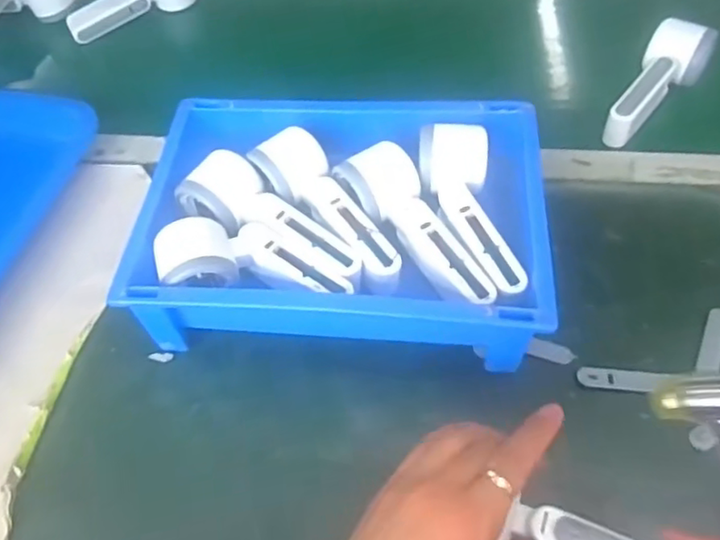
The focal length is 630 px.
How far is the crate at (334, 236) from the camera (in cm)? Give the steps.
Edges: (108, 293), (559, 322)
Real size ≈ 36.8 cm
Apparent size = √((559 - 108)² + (322 - 293)²) = 452 px
Distance from the camera = focal length × real size / apparent size = 630 × 36.8 / 452 = 51.3 cm
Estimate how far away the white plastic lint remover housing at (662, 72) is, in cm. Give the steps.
Edges: (692, 22), (620, 149)
Real size ≈ 14.4 cm
Apparent size = √((692 - 620)² + (149 - 22)²) = 146 px
Distance from the camera = focal length × real size / apparent size = 630 × 14.4 / 146 = 62.1 cm
